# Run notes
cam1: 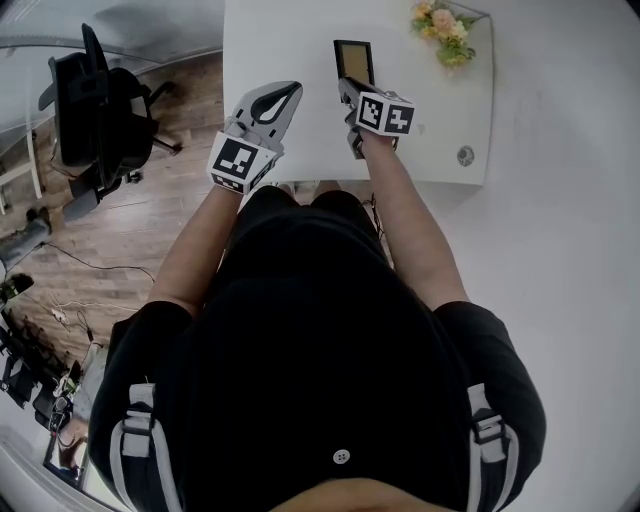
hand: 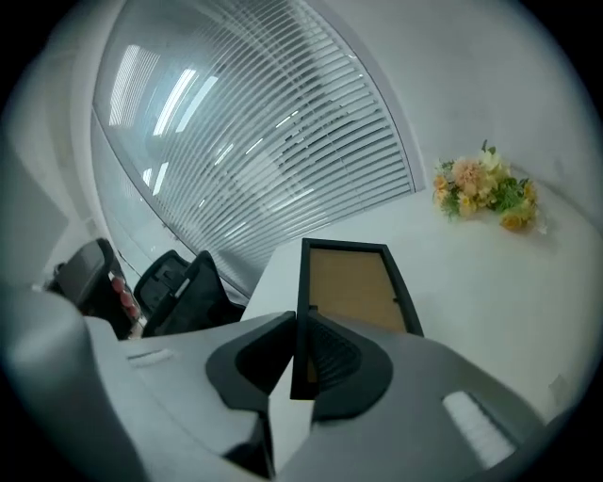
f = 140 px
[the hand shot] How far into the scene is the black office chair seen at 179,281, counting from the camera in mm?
roughly 464 mm
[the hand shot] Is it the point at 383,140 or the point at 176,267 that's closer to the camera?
the point at 383,140
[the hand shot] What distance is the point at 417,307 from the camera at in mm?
roughly 151 mm
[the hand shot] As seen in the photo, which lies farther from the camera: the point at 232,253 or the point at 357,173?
the point at 232,253
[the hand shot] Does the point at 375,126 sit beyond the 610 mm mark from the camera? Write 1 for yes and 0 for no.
0
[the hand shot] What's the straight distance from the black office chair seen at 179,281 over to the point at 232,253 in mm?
roughly 294 mm
